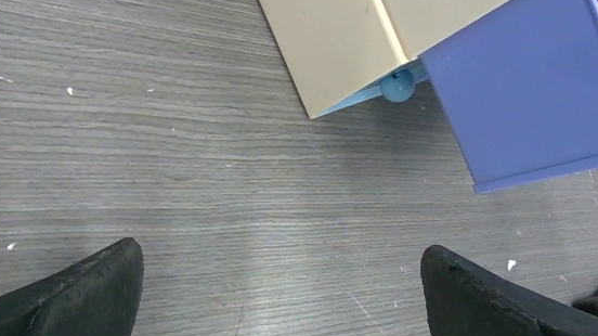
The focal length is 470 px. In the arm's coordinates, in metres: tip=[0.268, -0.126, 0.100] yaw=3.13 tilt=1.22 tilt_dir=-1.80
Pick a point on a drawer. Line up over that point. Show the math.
Drawer: at (546, 112)
Going straight down, the gripper lands at: (191, 280)
Error right in the image ≈ 0.087 m
Error up in the image ≈ 0.052 m
Image right, in the arm's axes = (cos(yaw), sin(yaw)) = (cos(3.13), sin(3.13)) = (-1.000, 0.012)
Image up, in the arm's axes = (-sin(yaw), cos(yaw)) = (-0.012, -1.000)
Move = error right * image right + error up * image up = 0.087 * (-1.000, 0.012) + 0.052 * (-0.012, -1.000) = (-0.088, -0.051) m
New position = tip + move = (0.268, -0.126) + (-0.088, -0.051) = (0.180, -0.177) m
Distance to move = sqrt((-0.088)^2 + (-0.051)^2) = 0.102 m
Lined up to begin with (within 0.02 m)? 0.102 >= 0.02, so no
